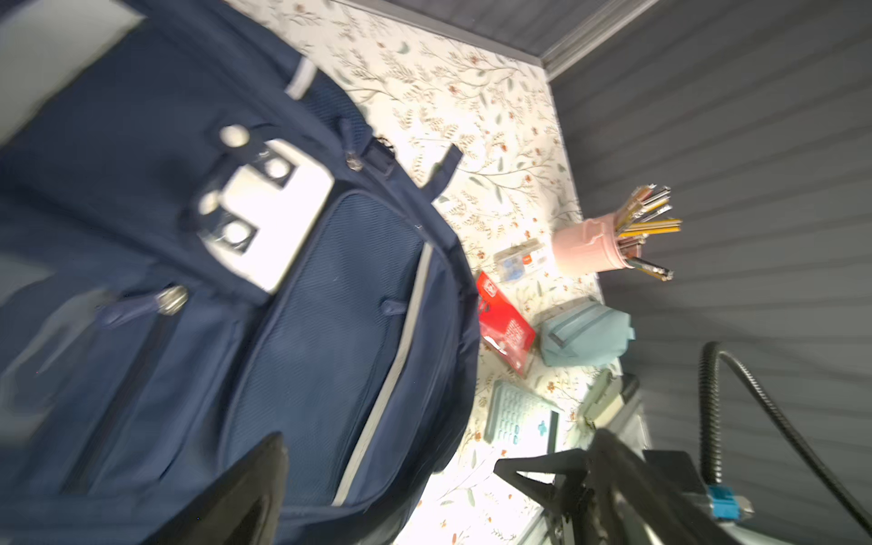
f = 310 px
Question: By how much should the gripper move forward to bring its tips level with the red box at <504, 330>? Measure in cm.
Answer: 31.6 centimeters.

